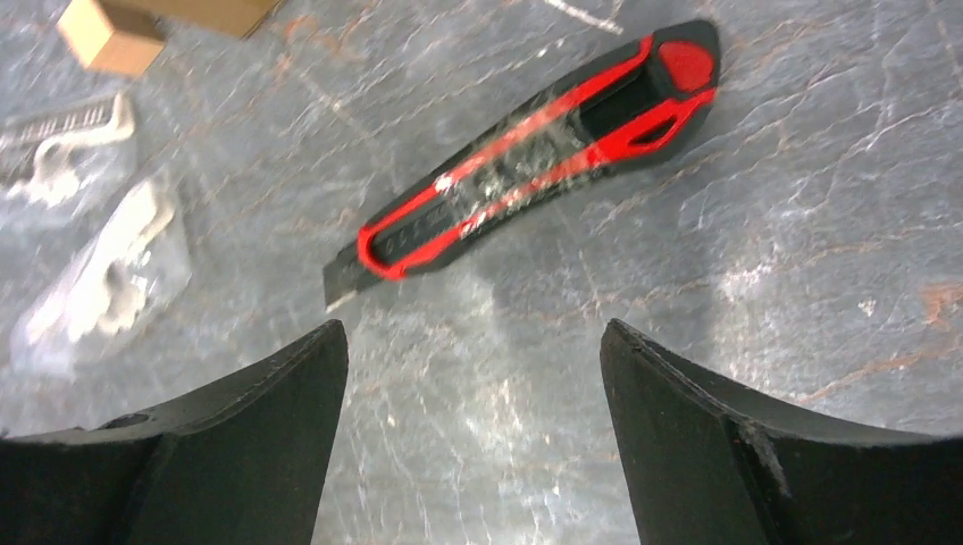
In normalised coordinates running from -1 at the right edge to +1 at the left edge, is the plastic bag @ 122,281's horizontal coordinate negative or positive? positive
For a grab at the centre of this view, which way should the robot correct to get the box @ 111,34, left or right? left
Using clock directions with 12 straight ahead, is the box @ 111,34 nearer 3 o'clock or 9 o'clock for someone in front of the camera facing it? 3 o'clock
